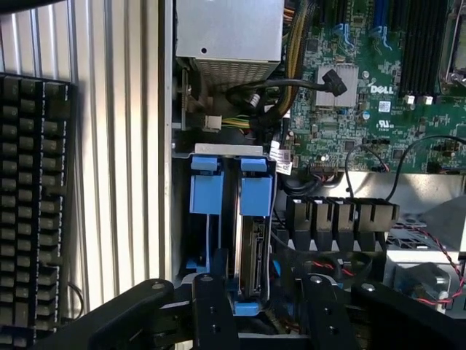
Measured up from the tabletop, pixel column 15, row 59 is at 0.0 cm.
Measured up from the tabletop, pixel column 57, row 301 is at 2.7 cm.
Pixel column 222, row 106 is 2.1 cm above the tabletop.
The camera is 34.4 cm above the tabletop.
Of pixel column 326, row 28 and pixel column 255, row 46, pixel column 255, row 46 is higher.
